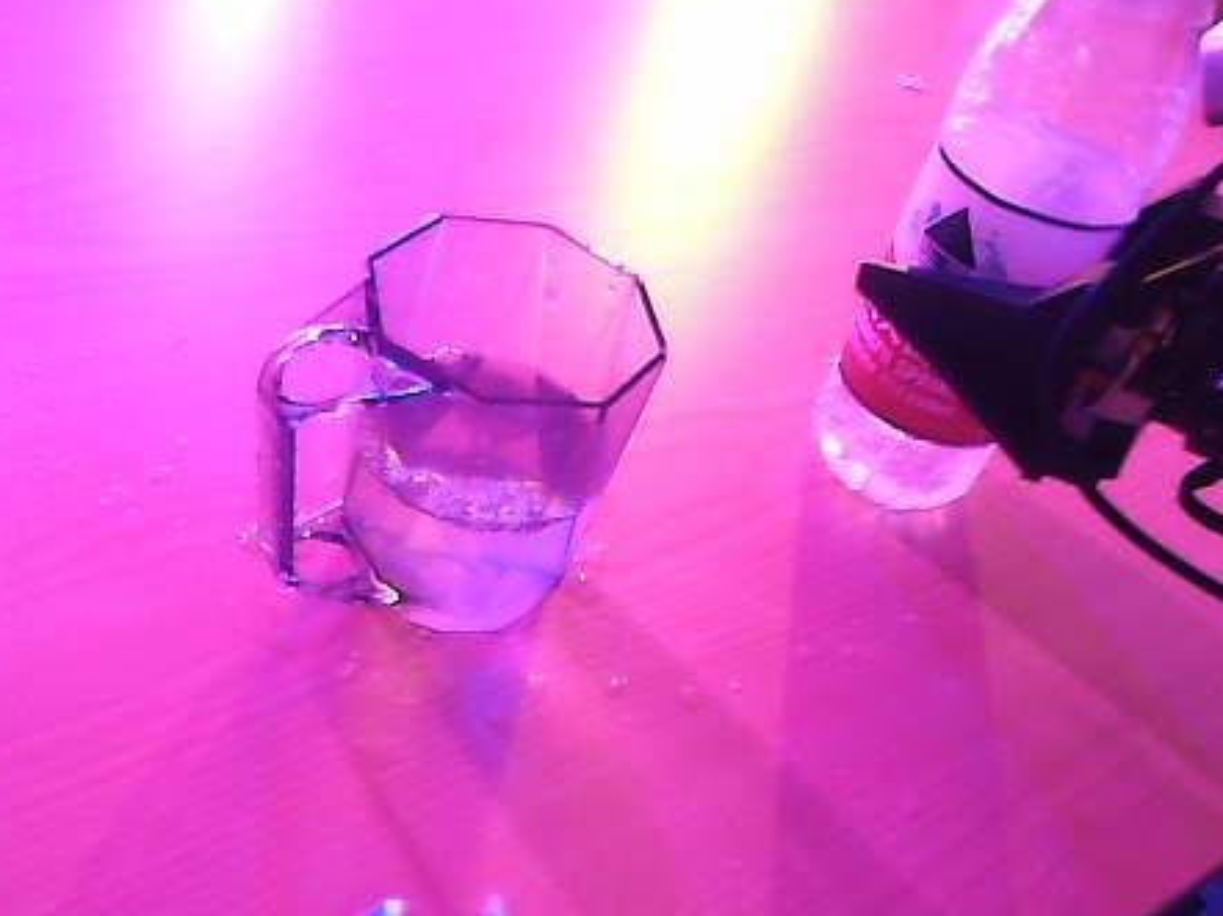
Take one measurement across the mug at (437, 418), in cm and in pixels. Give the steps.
True size ≈ 12.2 cm
Edge pixels: (355, 596), (529, 222)
Apparent size = √((529 − 355)² + (596 − 222)²) = 412 px
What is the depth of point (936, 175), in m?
0.41
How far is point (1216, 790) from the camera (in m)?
0.41
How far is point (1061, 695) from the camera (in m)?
0.42
